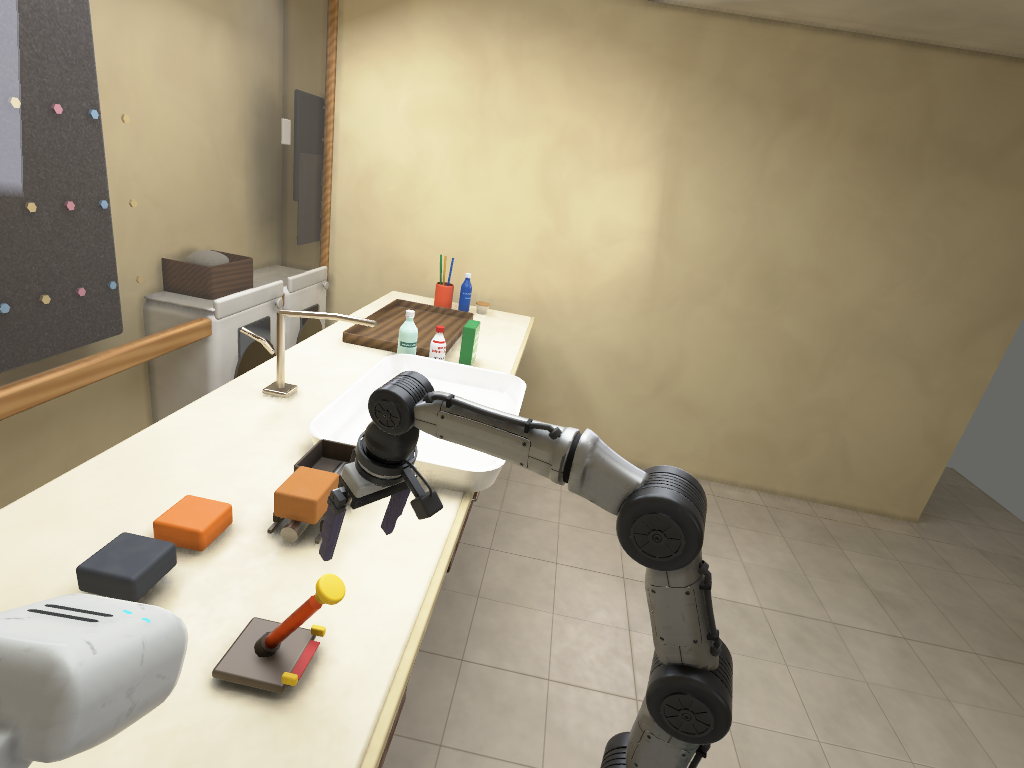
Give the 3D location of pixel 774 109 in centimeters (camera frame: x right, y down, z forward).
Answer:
(135.2, -141.4, 277.2)

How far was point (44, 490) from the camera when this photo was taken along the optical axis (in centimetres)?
110.2

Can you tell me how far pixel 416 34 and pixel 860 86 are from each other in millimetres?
2285

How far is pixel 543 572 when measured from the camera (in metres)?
2.455

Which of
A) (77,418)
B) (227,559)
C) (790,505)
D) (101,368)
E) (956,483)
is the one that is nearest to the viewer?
(227,559)

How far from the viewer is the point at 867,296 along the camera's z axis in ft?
9.932

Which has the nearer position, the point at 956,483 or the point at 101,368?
the point at 101,368

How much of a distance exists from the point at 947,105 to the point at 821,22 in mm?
776

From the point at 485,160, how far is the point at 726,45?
52.89 inches

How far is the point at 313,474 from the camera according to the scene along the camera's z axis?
3.723ft

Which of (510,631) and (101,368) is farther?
(510,631)

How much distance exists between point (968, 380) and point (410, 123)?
3520mm

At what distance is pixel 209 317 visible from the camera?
231.2cm

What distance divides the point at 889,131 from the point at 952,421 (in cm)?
173.1

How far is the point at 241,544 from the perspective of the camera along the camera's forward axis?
3.448ft

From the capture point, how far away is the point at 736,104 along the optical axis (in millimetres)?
2785

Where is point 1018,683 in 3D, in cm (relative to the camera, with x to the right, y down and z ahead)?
(215.7, 127.6, 229.2)

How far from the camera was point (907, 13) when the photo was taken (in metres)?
2.300

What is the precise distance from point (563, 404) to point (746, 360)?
1137 millimetres

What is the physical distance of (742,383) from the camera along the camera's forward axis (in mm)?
3285

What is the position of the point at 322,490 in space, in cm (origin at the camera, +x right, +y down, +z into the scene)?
(-38.3, 21.5, 108.8)

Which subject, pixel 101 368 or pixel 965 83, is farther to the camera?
pixel 965 83

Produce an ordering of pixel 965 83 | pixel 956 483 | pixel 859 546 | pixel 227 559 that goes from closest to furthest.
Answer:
pixel 227 559 → pixel 965 83 → pixel 859 546 → pixel 956 483
